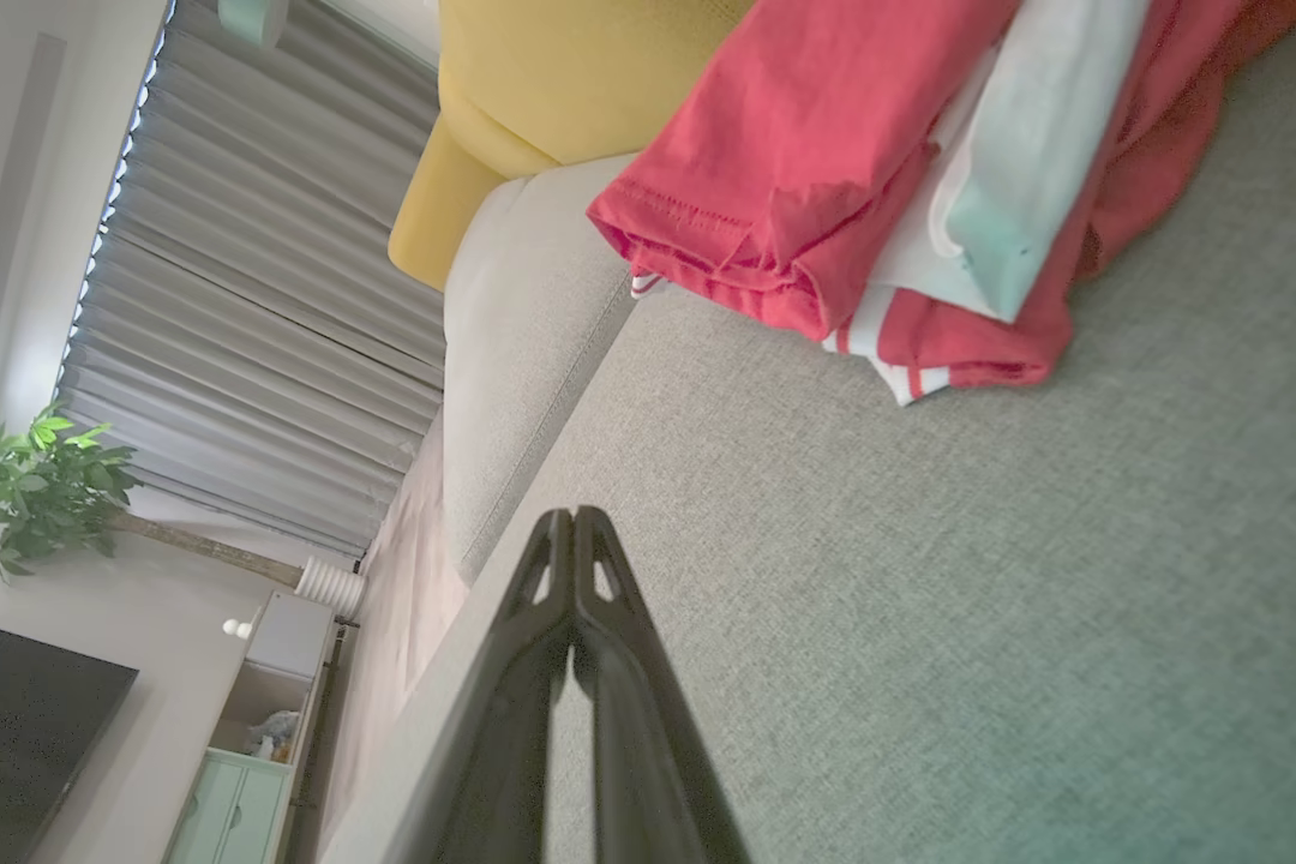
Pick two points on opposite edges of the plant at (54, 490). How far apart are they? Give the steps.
Actual size ≈ 63.0 cm
Endpoints: (23, 434), (86, 548)
Apparent size = sqrt((86 - 23)^2 + (548 - 434)^2) = 130 px
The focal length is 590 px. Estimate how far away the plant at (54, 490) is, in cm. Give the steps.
Depth = focal length * actual size / apparent size = 590 * 63.0 / 130 = 285.9 cm
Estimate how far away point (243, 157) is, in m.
3.081
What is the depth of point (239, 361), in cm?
349.4
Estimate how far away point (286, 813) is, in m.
2.112
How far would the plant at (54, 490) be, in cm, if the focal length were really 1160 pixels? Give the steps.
Depth = focal length * actual size / apparent size = 1160 * 63.0 / 130 = 562.2 cm
